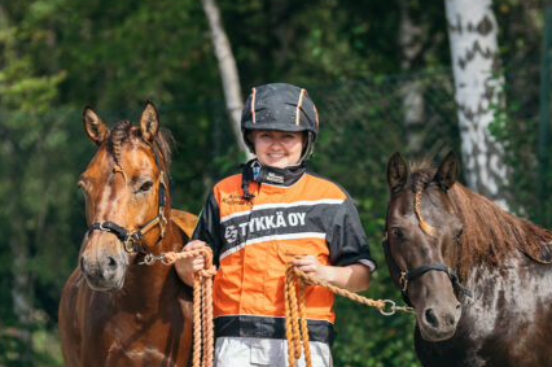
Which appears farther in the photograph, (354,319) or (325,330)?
(354,319)

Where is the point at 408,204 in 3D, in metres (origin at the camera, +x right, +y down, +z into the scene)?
(0.61, 0.10, 13.21)

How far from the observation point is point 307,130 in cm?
1297

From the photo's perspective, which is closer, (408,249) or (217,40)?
(408,249)

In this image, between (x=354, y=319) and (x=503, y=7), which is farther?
(x=503, y=7)

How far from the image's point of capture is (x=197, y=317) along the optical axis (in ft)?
42.3

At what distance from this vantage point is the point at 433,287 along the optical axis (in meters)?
12.8

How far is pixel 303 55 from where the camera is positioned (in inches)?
1735

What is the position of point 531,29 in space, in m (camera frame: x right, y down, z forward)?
(3.69, -2.22, 41.35)

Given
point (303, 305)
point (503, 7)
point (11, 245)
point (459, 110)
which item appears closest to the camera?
point (303, 305)

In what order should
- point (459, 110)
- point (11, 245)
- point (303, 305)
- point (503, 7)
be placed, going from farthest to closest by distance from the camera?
point (503, 7)
point (11, 245)
point (459, 110)
point (303, 305)

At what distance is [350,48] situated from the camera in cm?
4311

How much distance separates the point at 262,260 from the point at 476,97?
9478 millimetres

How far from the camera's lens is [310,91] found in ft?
80.5

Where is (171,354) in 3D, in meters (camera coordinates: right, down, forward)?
(-0.50, 0.81, 13.62)

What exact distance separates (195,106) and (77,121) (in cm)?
438

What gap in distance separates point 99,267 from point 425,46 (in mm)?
28521

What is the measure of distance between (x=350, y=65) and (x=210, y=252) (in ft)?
96.4

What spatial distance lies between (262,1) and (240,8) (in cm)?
291

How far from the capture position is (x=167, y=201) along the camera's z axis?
13.7m

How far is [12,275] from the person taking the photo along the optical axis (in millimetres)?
31590

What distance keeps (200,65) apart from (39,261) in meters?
13.5

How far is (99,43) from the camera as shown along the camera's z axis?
4450cm
